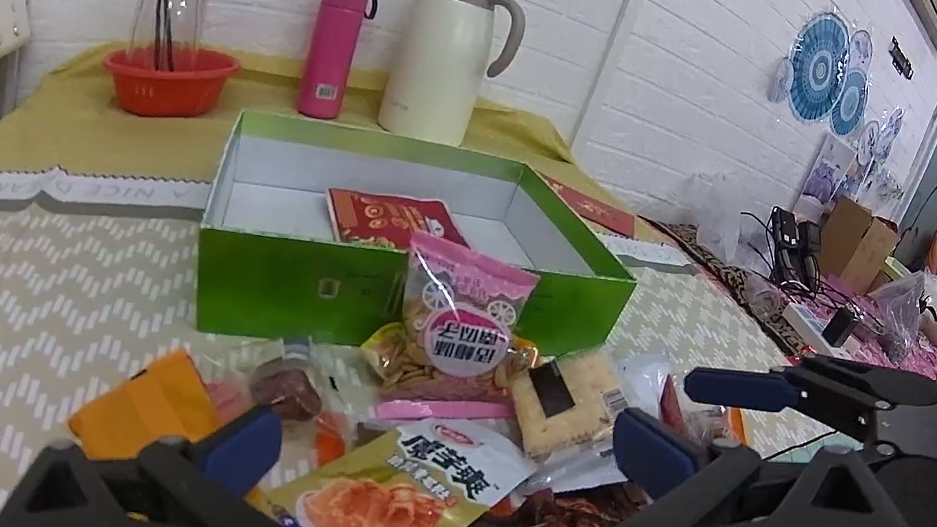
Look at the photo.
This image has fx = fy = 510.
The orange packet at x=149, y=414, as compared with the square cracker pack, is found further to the left in the image.
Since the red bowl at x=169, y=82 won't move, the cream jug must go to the left in the image to meet it.
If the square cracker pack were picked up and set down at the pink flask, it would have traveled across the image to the left.
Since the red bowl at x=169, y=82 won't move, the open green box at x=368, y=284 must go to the left in the image to meet it.
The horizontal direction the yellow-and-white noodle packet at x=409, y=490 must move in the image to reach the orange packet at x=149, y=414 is left.
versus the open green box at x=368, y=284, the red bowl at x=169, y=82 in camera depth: farther
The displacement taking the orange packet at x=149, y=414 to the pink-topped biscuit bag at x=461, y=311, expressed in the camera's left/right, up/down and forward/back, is 5.2 inches right, 1.6 inches up and 3.1 inches forward.
